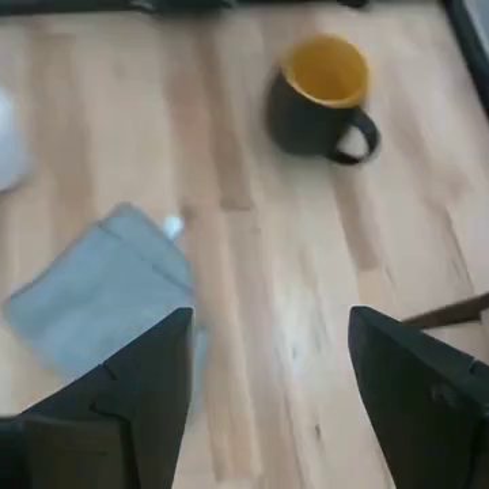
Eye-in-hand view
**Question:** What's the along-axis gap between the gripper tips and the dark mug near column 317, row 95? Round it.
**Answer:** 38 cm or so.

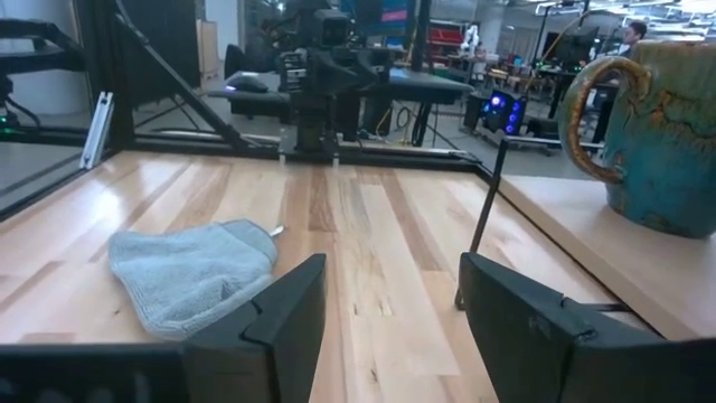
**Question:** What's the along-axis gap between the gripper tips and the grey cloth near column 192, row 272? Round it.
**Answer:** 21 cm or so.

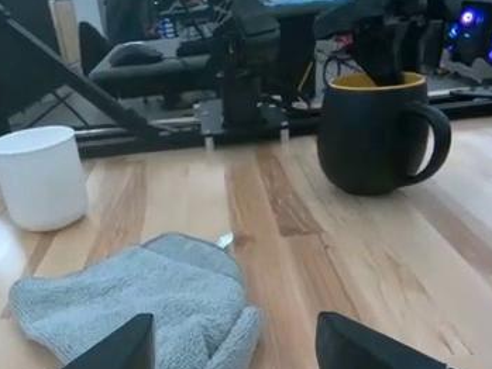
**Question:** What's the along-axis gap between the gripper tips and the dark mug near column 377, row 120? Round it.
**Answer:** 34 cm or so.

